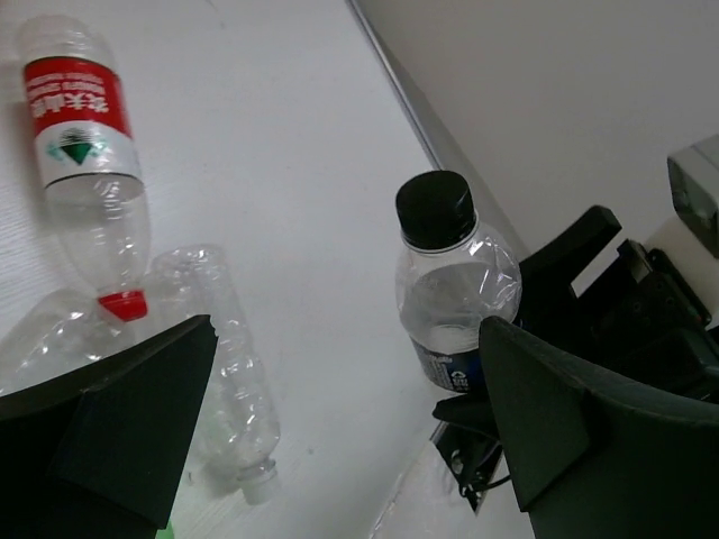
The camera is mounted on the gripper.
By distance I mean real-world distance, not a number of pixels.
The straight-line distance between point (290, 449) and point (311, 465) is 2.9 cm.
Measured from the camera, the farther of point (570, 32) and point (264, 139) is point (570, 32).
Straight-line distance, point (193, 419) to point (342, 405): 35.2 cm.
In this image, the depth of point (193, 419) is roughly 13.2 cm.
The direct distance between point (570, 32) and point (264, 139) works out to 46.8 cm.
Point (290, 449) sits 41.5 cm from the camera.
